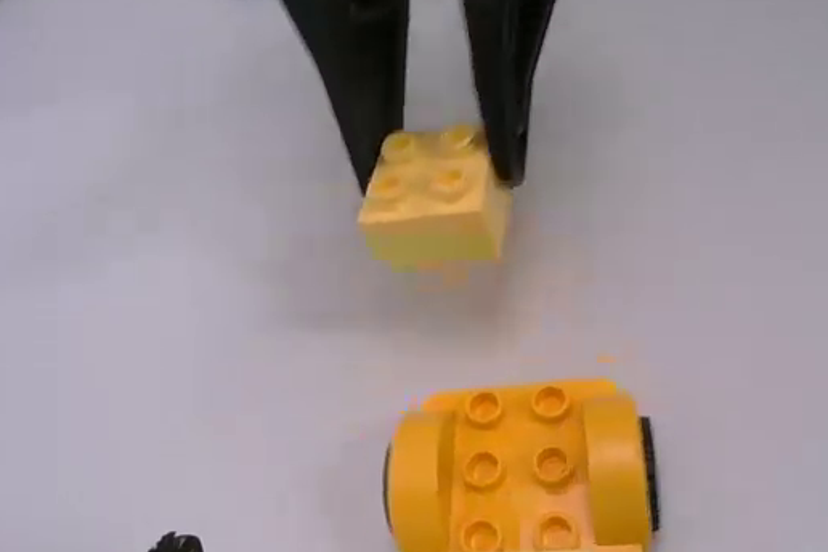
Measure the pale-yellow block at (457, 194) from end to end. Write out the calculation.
Real size: about 3.9 cm
Edges: (363, 204), (509, 189)
Size in pixels = sqrt((509 - 363)^2 + (204 - 189)^2) = 147 px
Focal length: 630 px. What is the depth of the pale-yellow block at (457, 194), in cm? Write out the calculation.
Distance from the camera = focal length * real size / size in pixels = 630 * 3.9 / 147 = 16.7 cm
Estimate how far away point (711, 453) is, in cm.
16.2
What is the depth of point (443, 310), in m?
0.204
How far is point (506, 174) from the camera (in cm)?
16.3
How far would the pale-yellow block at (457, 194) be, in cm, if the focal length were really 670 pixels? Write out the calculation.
Distance from the camera = focal length * real size / size in pixels = 670 * 3.9 / 147 = 17.8 cm
